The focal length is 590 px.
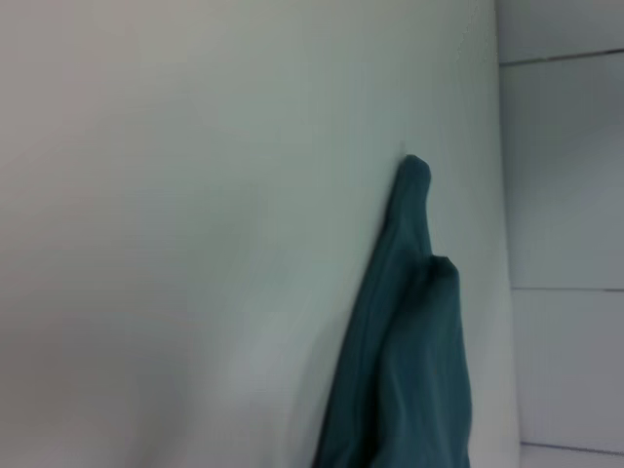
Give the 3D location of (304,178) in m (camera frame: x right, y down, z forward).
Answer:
(0.000, -0.021, 0.214)

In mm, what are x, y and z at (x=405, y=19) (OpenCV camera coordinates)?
(60, -133, 363)

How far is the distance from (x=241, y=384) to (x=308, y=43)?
12.6cm

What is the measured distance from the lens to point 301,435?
206 mm

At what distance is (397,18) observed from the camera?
1.140ft

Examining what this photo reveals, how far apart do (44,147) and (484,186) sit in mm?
691

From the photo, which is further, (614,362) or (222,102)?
(614,362)

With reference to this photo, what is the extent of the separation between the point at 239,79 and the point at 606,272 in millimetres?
967

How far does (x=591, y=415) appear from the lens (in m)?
1.129

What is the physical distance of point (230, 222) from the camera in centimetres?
16.4

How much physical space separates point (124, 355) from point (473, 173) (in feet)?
1.890

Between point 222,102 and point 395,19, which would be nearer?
point 222,102

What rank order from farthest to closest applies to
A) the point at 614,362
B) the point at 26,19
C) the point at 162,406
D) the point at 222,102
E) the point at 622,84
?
the point at 614,362 > the point at 622,84 > the point at 222,102 > the point at 162,406 > the point at 26,19

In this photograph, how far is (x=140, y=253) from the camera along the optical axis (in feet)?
0.423

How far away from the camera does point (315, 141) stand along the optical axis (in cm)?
22.4

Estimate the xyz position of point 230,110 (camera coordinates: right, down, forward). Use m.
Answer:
(-0.021, -0.036, 0.166)

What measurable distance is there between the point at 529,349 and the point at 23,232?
1.122 meters

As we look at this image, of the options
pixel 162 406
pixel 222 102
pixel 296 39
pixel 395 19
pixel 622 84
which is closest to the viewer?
pixel 162 406

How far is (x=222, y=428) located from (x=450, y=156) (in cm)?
40.7

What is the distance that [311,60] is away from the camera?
0.222 metres

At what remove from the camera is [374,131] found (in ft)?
0.982

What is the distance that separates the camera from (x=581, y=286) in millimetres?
1010

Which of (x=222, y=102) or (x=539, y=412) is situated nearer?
(x=222, y=102)
